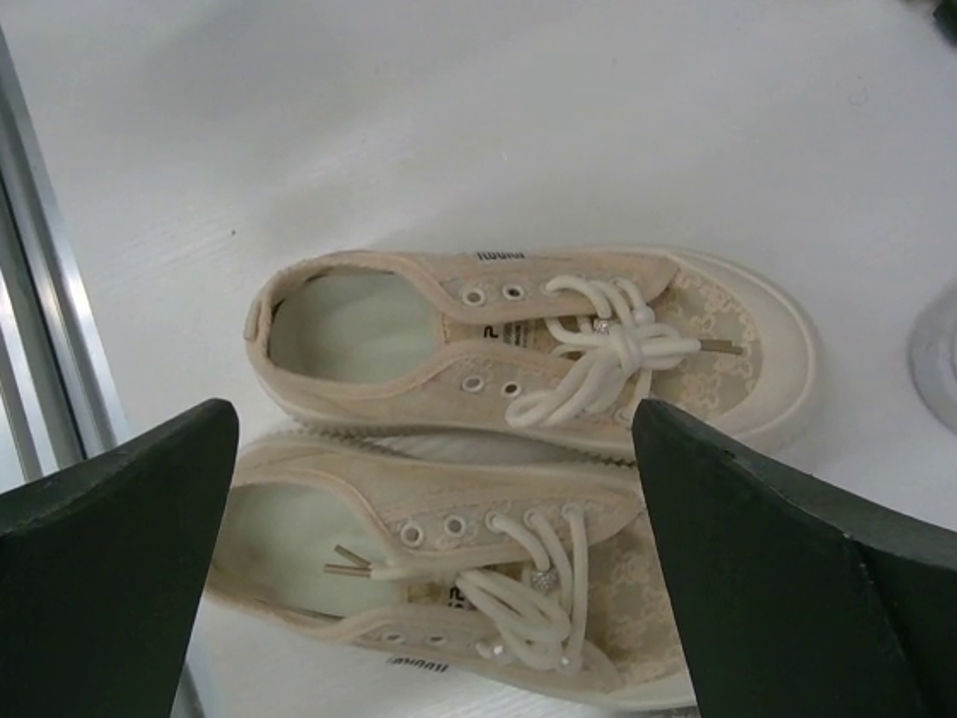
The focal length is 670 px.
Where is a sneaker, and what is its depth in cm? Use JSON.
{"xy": [516, 575], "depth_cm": 24.8}
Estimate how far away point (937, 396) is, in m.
0.292
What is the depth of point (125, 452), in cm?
11.0
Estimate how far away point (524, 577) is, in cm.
24.6
